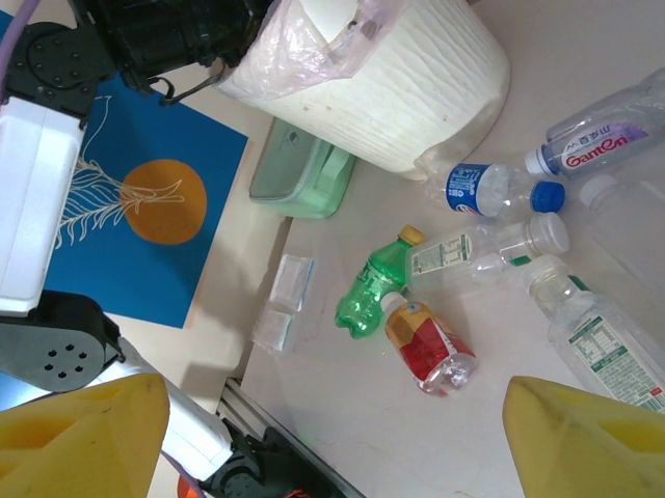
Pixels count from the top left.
> how far ahead along the gripper direction is the yellow cap at pixel [413, 236]
About 0.39 m along the axis.
> Is the gripper going to be short of the red-labelled bottle even after moving 0.37 m in the direction it points?
No.
> In image terms, is the yellow cap at pixel [413, 236] left of the end effector?
No.
> Is the red-labelled bottle on the left or right of the gripper as seen in the photo?
From what I can see, right.
> how much further forward from the jaw tips to the blue cap at pixel [549, 196]
Estimated 0.30 m.
> left or right to line up w/ the blue cap at pixel [549, 196]?
Looks like right.
